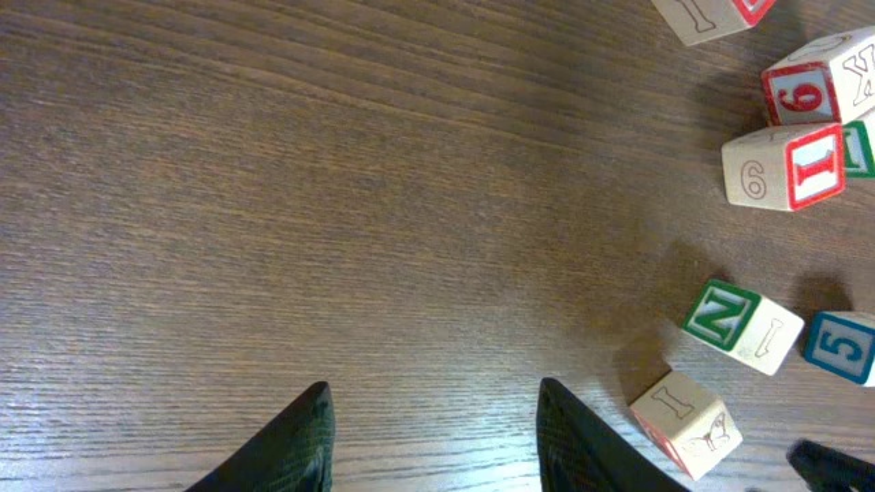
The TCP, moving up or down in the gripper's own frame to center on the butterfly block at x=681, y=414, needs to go 9 cm down.
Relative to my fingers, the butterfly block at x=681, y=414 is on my right.
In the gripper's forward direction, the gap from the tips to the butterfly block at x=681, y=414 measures 8 cm.
